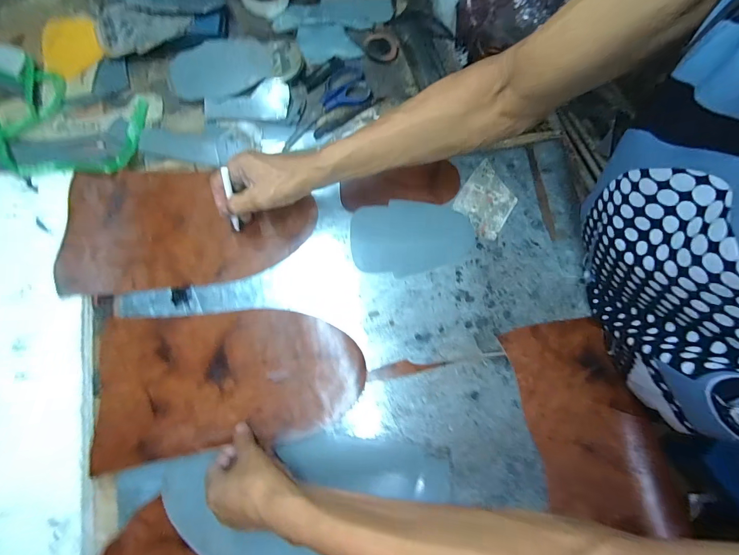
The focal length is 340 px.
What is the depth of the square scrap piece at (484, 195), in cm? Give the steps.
Endpoints: (485, 159), (492, 240)
Physical span ~ 11.3 cm
Span in the image = sqrt((492 - 485)**2 + (240 - 159)**2) = 81 px
Distance from the camera = focal length * physical span / span in the image = 340 * 11.3 / 81 = 47.4 cm
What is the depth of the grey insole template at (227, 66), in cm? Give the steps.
Endpoints: (168, 76), (302, 59)
Physical span ~ 21.1 cm
Span in the image = sqrt((302 - 168)**2 + (76 - 59)**2) = 135 px
Distance from the camera = focal length * physical span / span in the image = 340 * 21.1 / 135 = 53.1 cm
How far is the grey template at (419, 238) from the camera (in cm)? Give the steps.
Endpoints: (349, 237), (475, 237)
Physical span ~ 17.2 cm
Span in the image = 475 - 349 = 126 px
Distance from the camera = focal length * physical span / span in the image = 340 * 17.2 / 126 = 46.4 cm
